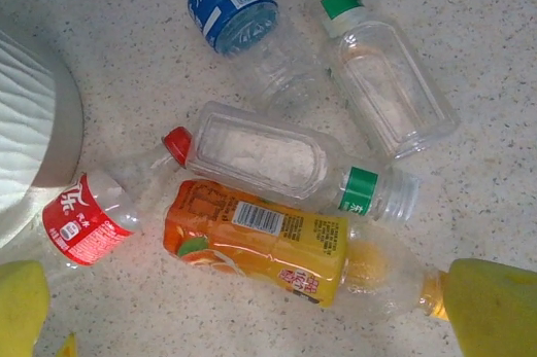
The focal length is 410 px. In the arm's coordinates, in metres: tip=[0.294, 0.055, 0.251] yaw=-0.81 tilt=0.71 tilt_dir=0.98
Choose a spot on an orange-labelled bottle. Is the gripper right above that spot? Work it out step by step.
Orange-labelled bottle: pixel (263, 240)
Spot straight below the gripper: (294, 245)
Error right in the image ≈ -0.021 m
Error up in the image ≈ 0.003 m
Image right, in the arm's axes = (cos(yaw), sin(yaw)) = (cos(-0.81), sin(-0.81)) = (0.689, -0.724)
Image up, in the arm's axes = (-sin(yaw), cos(yaw)) = (0.724, 0.689)
Move = error right × image right + error up × image up = -0.021 × (0.689, -0.724) + 0.003 × (0.724, 0.689) = (-0.012, 0.017) m
Goal = tip + move = (0.294, 0.055) + (-0.012, 0.017) = (0.282, 0.072) m
Length of the move = √((-0.012)² + 0.017²) = 0.021 m
Lined up (within 0.02 m)? 0.021 ≥ 0.02, so no
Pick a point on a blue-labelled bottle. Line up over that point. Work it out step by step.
Blue-labelled bottle: pixel (232, 8)
Spot straight below the gripper: (294, 245)
Error right in the image ≈ -0.038 m
Error up in the image ≈ 0.172 m
Image right, in the arm's axes = (cos(yaw), sin(yaw)) = (cos(-0.81), sin(-0.81)) = (0.689, -0.724)
Image up, in the arm's axes = (-sin(yaw), cos(yaw)) = (0.724, 0.689)
Move = error right × image right + error up × image up = -0.038 × (0.689, -0.724) + 0.172 × (0.724, 0.689) = (0.098, 0.146) m
Goal = tip + move = (0.294, 0.055) + (0.098, 0.146) = (0.392, 0.201) m
Length of the move = √(0.098² + 0.146²) = 0.176 m
Lined up already (within 0.02 m)? 0.176 ≥ 0.02, so no
